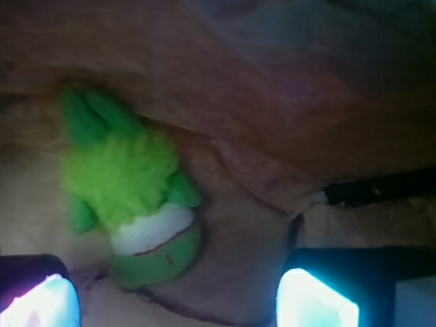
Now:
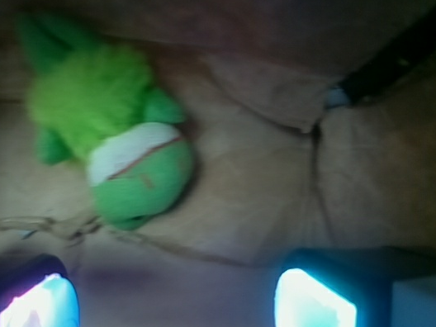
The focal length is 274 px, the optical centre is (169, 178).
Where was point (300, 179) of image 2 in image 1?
[281, 250]
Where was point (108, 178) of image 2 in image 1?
[136, 254]
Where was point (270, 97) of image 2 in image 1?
[267, 185]
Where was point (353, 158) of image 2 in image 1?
[325, 245]
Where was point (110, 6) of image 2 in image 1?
[152, 99]
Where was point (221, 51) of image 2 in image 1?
[234, 144]
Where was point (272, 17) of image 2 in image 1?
[287, 141]
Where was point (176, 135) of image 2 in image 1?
[193, 217]
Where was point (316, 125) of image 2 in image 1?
[300, 214]
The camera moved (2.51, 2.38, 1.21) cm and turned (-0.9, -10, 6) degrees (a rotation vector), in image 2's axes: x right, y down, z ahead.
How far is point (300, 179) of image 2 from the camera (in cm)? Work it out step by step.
Same point in image 1: (281, 250)
Lens distortion: small
With the camera's turn undone = (281, 250) rotated by (0.9, 10, -6) degrees = (349, 236)
Shift in y = 236 − 179 = 57 px
Pixels from centre = 236 − 178 = 58 px
Depth = (focal length × move down − pixels from centre × move ahead) / shift = (274 × 2.38 − 58 × 1.21) / 57 = (652.12 − 70.18) / 57 = 581.94 / 57 = 10.2 cm
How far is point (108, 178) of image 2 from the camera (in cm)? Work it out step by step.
Same point in image 1: (136, 254)
Lens distortion: small
With the camera's turn undone = (136, 254) rotated by (0.9, 10, -6) degrees = (192, 250)
Shift in x = 192 − 108 = 84 px
Pixels from centre = 192 − 169 = 23 px
Depth = (focal length × move right − pixels from centre × move ahead) / shift = (274 × 2.51 − 23 × 1.21) / 84 = (687.74 − 27.83) / 84 = 659.91 / 84 = 7.9 cm
